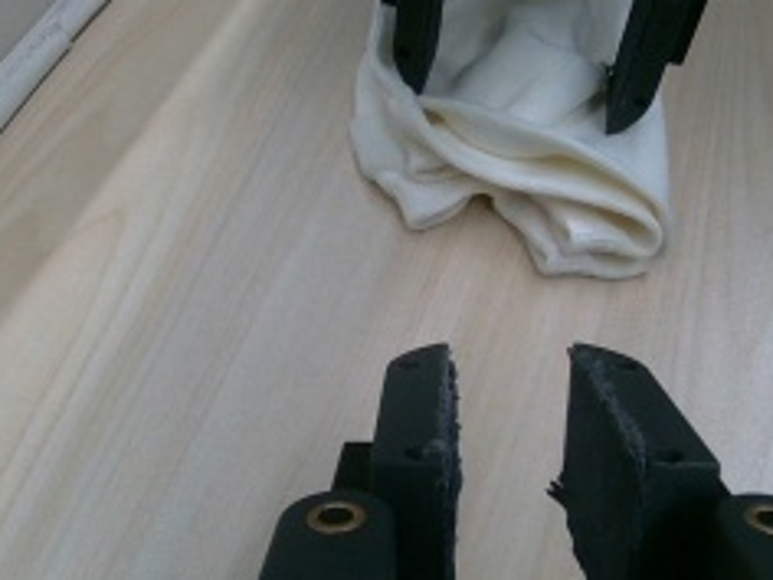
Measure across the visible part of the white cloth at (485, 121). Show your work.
Actual size ≈ 8.7 cm
Edges: (352, 121), (663, 121)
Apparent size = 663 − 352 = 311 px
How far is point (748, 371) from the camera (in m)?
0.179
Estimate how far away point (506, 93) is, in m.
0.186
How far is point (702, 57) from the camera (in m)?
0.224
